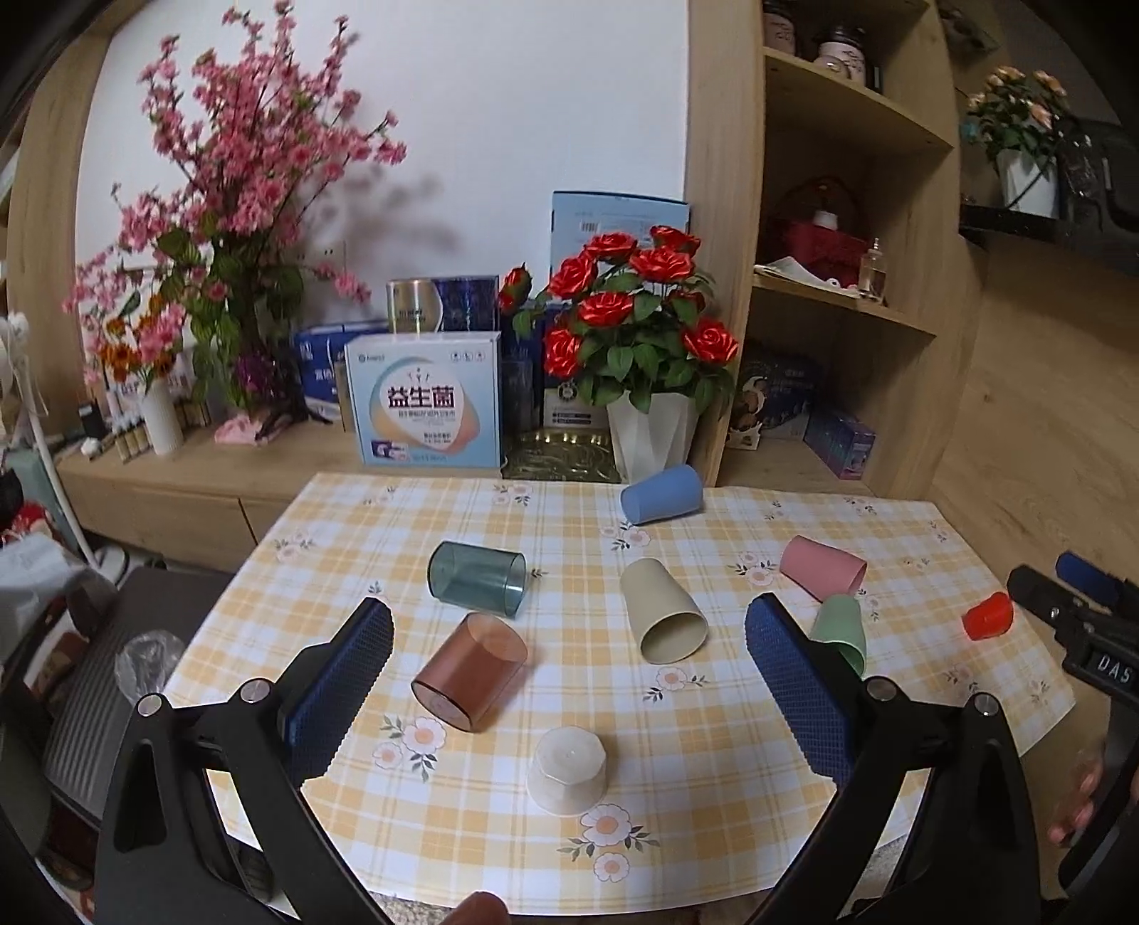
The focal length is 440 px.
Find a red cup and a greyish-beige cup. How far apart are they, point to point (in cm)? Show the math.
Red cup: at (820, 570), depth ≈ 46.6 cm
Greyish-beige cup: at (678, 630), depth ≈ 43.1 cm
Offset across the image ≈ 20.0 cm
Depth offset = 46.6 - 43.1 = 3.5 cm
Total distance = √(offset across the image² + depth offset²) = √(20.0² + 3.5²) = 20.3 cm
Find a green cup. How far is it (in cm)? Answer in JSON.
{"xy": [836, 627], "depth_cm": 36.0}
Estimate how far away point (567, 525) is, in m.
0.61
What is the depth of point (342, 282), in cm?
77.2
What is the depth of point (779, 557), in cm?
56.2
